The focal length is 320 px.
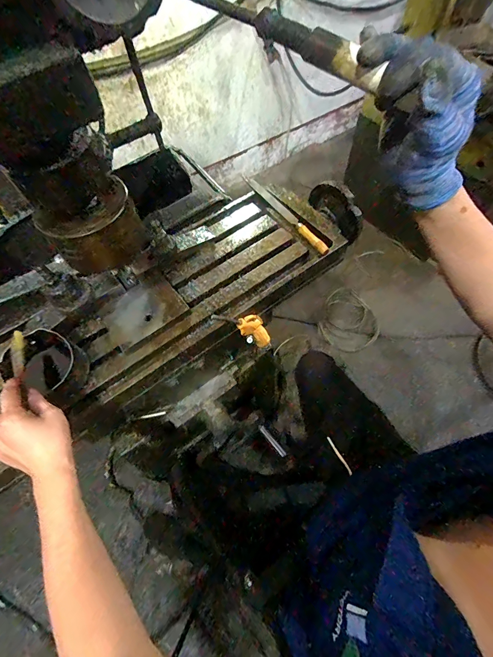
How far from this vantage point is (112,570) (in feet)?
1.078

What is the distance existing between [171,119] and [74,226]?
1477 mm

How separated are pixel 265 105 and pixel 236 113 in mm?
184

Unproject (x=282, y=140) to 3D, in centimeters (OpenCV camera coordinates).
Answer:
(22.6, -117.6, 202.4)

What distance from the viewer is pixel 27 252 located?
64.2cm

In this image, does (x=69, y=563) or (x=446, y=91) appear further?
(x=69, y=563)

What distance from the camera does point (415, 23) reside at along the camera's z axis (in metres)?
1.324

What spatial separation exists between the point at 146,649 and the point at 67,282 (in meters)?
0.459

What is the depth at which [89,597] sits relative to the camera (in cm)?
28.8

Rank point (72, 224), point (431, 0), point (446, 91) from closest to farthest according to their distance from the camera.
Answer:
point (446, 91) → point (72, 224) → point (431, 0)

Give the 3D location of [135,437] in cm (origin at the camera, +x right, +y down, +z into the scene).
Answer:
(-23.6, 23.1, 68.6)

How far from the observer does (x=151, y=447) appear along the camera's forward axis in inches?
27.23

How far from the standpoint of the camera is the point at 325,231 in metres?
0.657

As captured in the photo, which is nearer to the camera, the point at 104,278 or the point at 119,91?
the point at 104,278

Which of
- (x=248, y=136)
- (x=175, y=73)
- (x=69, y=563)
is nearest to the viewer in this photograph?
(x=69, y=563)

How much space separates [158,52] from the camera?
1.346m

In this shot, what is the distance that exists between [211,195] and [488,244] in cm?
52.2

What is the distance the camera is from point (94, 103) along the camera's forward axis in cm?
38.0

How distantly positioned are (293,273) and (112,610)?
0.517 meters

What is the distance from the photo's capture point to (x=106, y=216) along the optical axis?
43.9 centimetres

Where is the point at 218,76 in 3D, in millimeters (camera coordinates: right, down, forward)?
(-130, -1191, 1532)

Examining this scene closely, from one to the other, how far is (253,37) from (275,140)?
1.908 ft
